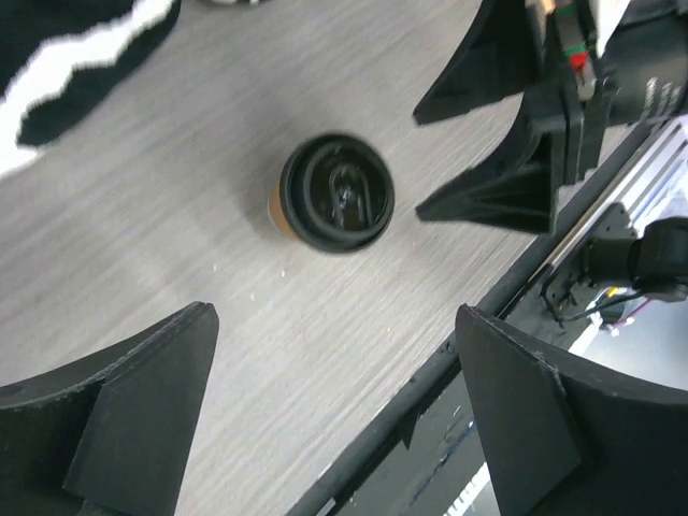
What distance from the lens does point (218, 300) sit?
35.6 cm

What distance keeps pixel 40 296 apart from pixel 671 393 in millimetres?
359

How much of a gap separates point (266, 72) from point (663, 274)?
450 mm

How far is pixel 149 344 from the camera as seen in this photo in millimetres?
101

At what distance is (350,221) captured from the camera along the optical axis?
29.3 centimetres

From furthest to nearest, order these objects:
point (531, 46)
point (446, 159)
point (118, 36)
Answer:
point (446, 159) > point (118, 36) > point (531, 46)

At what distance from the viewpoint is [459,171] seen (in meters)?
0.470

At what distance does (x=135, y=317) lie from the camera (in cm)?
32.8

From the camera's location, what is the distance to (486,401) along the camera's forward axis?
0.386ft

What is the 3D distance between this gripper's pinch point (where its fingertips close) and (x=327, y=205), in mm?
148

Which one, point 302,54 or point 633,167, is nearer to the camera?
point 302,54

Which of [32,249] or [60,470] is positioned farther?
[32,249]

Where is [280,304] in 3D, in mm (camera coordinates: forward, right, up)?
(379, -58, -40)

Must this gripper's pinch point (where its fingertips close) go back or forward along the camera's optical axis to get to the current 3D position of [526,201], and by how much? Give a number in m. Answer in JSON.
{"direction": "forward", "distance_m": 0.071}

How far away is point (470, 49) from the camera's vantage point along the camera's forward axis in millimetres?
251

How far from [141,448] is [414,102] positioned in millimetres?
425

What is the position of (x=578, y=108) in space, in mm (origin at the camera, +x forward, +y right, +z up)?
(159, 89, 58)

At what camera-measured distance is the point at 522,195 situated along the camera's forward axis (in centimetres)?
21.7

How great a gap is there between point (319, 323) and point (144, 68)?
25.9cm

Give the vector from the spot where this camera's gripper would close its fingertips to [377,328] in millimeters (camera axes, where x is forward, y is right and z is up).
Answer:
(274, 36, -50)

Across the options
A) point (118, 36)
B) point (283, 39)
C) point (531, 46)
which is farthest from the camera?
point (283, 39)

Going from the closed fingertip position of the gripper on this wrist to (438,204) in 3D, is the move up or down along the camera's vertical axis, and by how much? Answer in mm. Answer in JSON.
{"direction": "up", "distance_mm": 50}

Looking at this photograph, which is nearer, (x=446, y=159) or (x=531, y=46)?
(x=531, y=46)

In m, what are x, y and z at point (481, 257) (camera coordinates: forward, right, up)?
(0.484, 0.156, 0.003)

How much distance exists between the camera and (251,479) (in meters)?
0.367

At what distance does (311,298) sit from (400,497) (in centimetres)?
23.0

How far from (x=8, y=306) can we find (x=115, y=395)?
285 mm
